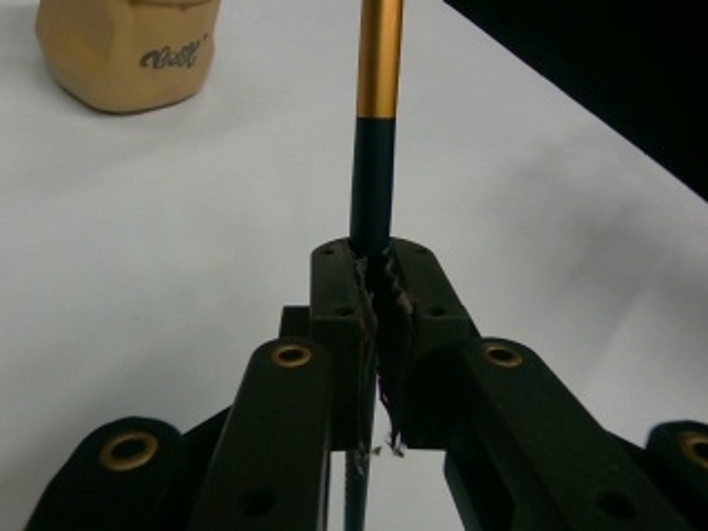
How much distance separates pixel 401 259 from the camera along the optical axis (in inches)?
3.27

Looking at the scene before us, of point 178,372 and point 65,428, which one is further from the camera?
point 178,372

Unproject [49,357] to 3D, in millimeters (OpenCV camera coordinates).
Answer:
(-103, 31, 156)

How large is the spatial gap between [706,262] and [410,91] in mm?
272

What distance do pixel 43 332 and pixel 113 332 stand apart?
23 millimetres

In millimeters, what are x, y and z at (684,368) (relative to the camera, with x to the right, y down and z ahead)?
(198, 62, 300)

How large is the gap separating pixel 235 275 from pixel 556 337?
0.581 ft

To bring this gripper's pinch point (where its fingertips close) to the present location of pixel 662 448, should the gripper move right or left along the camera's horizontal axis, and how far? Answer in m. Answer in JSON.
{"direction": "right", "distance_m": 0.033}

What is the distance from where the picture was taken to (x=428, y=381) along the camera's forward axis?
7.2 centimetres

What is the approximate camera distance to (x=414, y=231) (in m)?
0.274

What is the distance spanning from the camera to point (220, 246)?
0.695ft

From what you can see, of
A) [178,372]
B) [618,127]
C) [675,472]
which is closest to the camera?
[675,472]

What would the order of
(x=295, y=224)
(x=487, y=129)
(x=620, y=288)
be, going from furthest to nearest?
(x=487, y=129)
(x=620, y=288)
(x=295, y=224)

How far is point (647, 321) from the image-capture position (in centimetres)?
31.3

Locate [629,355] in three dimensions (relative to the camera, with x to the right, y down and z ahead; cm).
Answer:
(15.8, 5.2, 28.6)

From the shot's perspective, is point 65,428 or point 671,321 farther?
point 671,321

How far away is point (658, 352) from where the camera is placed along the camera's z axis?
29.8 cm

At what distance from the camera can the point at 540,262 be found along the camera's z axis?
30.5cm

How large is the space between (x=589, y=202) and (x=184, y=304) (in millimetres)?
318

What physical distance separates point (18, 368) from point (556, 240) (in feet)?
1.003

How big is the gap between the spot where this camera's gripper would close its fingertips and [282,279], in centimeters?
10.7

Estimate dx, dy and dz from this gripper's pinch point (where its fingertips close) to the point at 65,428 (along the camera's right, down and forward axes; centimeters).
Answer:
(-9.4, 4.4, 3.2)

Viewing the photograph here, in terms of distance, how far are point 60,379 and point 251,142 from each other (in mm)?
157

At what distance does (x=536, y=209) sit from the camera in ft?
1.118

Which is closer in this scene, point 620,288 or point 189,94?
point 189,94

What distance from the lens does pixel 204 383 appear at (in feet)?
0.567

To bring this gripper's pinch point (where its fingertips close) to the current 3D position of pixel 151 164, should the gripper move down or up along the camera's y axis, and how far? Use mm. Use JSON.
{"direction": "up", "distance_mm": 56}
